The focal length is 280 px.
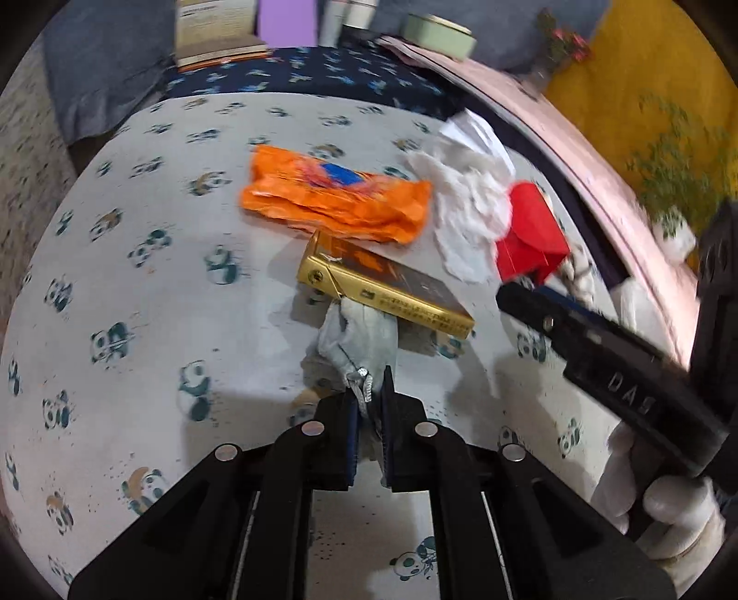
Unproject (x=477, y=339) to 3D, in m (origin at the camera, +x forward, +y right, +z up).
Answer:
(0.193, 0.076, -0.028)

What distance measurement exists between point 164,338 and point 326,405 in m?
0.11

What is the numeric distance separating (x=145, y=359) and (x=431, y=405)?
0.17 m

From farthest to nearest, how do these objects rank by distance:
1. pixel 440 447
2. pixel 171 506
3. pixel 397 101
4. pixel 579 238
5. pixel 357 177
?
pixel 397 101 > pixel 579 238 > pixel 357 177 > pixel 440 447 > pixel 171 506

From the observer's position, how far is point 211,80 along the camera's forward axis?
13.42 inches

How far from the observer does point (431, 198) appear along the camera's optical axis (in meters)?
0.25

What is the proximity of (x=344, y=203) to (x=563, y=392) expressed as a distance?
9.23 inches

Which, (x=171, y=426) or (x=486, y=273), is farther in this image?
(x=486, y=273)

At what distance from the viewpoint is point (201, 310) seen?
149 millimetres

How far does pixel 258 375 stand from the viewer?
14.3 cm

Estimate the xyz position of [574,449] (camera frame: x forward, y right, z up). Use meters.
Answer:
(0.169, 0.173, -0.127)

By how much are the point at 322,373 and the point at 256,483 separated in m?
0.09

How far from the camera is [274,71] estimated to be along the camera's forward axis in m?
0.40

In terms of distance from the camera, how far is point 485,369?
0.18 metres

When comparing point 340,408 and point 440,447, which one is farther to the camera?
point 340,408

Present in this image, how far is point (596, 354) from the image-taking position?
7.3 cm

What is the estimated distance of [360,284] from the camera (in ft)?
0.41

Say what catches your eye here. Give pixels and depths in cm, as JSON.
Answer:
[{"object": "gold cigarette carton", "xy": [383, 286], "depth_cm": 12.8}, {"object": "grey crumpled tissue", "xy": [360, 336], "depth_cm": 11.7}]
